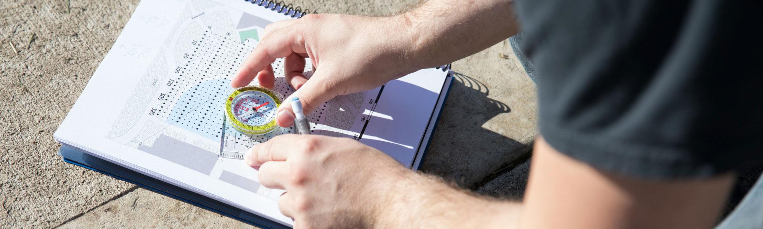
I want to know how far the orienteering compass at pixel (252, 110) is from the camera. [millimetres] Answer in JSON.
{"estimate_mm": 656}

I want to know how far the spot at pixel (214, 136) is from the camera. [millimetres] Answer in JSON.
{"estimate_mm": 647}

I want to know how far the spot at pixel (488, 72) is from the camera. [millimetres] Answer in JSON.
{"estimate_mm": 803}

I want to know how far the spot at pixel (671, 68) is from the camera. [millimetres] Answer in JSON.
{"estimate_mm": 318}

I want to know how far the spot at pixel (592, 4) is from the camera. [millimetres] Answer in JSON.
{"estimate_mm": 319}

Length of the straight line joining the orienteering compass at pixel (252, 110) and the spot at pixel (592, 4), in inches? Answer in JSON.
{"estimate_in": 16.5}

